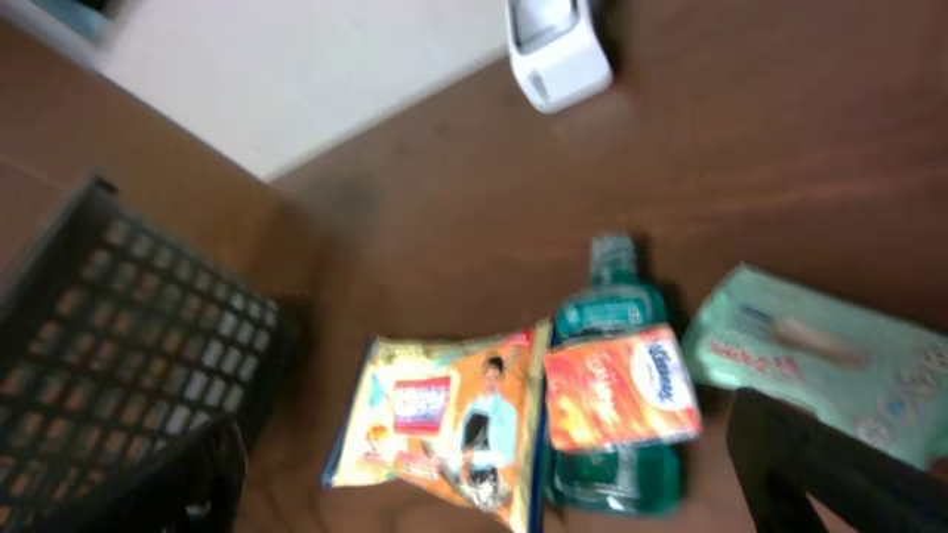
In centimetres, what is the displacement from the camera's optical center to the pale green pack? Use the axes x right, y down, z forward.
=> (15.4, 3.8, 23.2)
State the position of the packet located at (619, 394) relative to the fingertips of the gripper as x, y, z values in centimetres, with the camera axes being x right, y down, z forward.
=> (7.6, 3.1, 14.8)
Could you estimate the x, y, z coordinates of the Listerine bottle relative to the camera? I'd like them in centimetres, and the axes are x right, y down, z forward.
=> (7.8, 11.1, 24.7)
